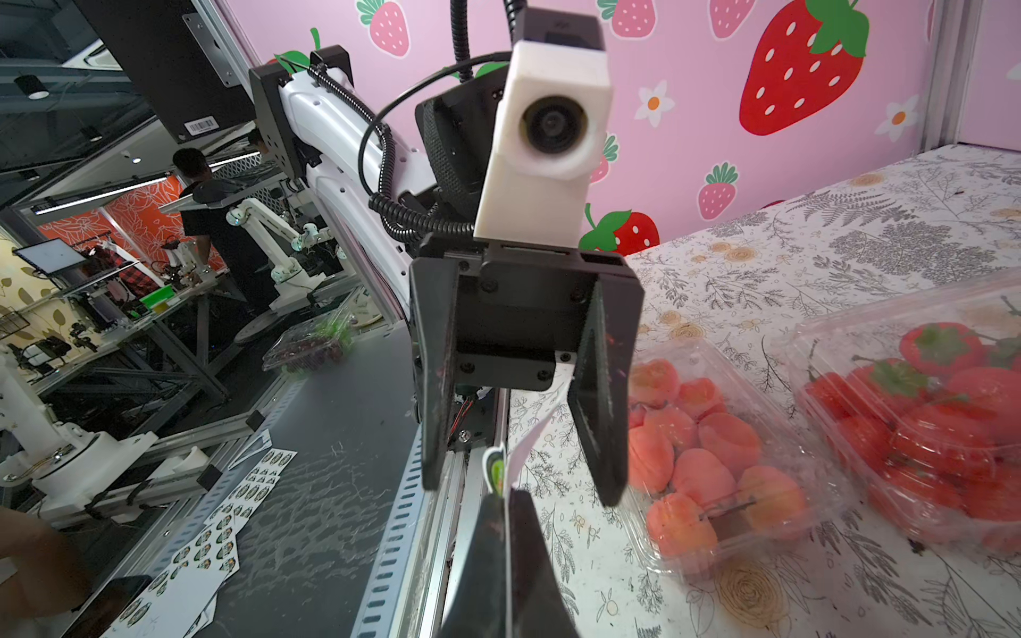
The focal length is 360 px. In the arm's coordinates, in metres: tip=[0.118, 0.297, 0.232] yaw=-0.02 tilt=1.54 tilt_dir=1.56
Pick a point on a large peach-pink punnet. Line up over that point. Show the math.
Large peach-pink punnet: at (713, 459)
Going straight down, the gripper lands: below the image
Error right in the image ≈ 0.105 m
Error up in the image ≈ 0.133 m
Image right, in the arm's axes = (cos(yaw), sin(yaw)) = (cos(-0.02), sin(-0.02)) = (1.000, -0.020)
Image up, in the arm's axes = (-sin(yaw), cos(yaw)) = (0.020, 1.000)
Move = error right * image right + error up * image up = 0.105 * (1.000, -0.020) + 0.133 * (0.020, 1.000) = (0.108, 0.131) m
Target = tip + move = (0.118, 0.297) + (0.108, 0.131) = (0.226, 0.428) m
Length of the move = sqrt(0.108^2 + 0.131^2) = 0.170 m
Lined up before moving (within 0.02 m)? 0.170 >= 0.02, so no
